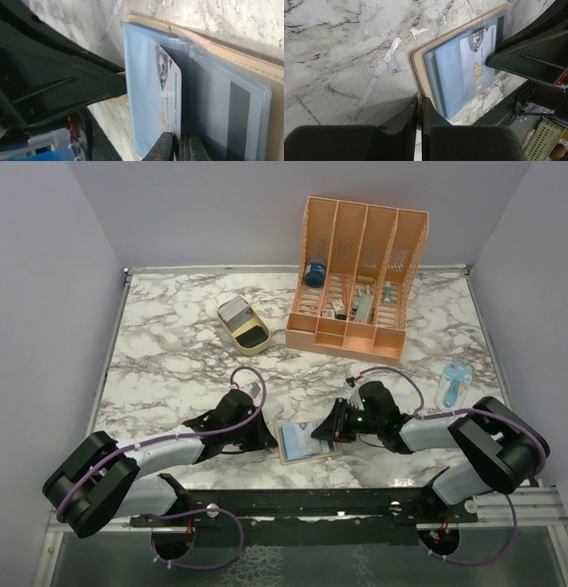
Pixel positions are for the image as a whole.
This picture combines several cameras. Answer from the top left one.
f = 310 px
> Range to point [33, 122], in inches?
Around 9.5 in
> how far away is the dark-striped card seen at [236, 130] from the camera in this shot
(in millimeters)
Around 121 mm
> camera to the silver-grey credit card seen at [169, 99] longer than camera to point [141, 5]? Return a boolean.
False
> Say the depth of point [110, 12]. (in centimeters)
Around 25.1 cm
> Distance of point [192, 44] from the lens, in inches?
Around 5.9 in
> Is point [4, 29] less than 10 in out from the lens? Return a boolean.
True
